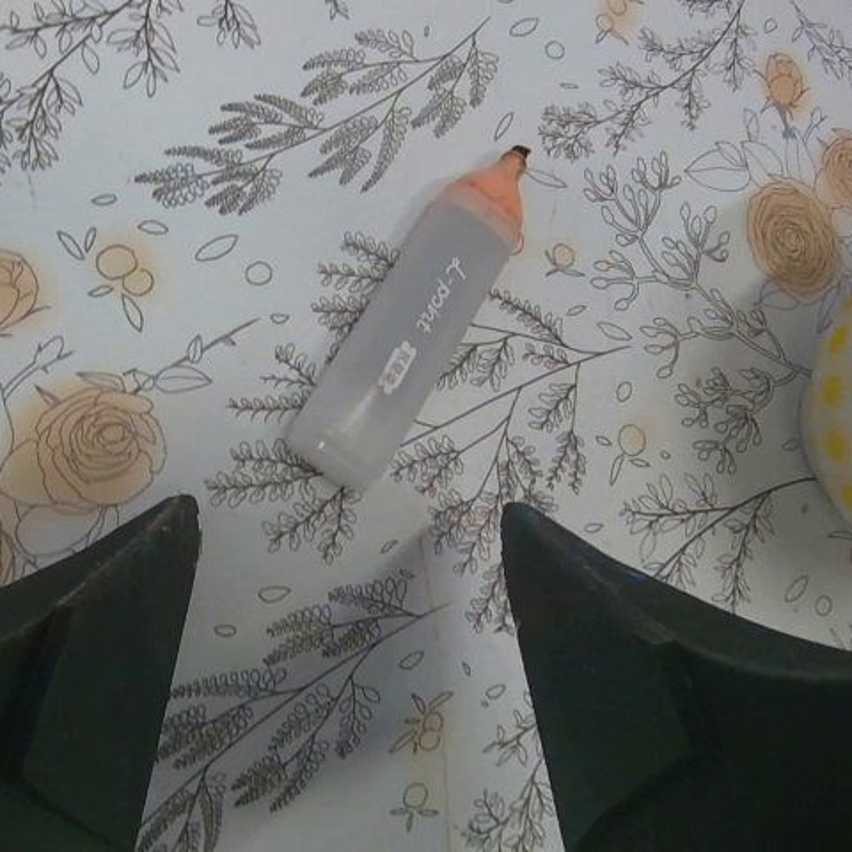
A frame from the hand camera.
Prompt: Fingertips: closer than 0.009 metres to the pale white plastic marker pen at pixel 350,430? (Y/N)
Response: N

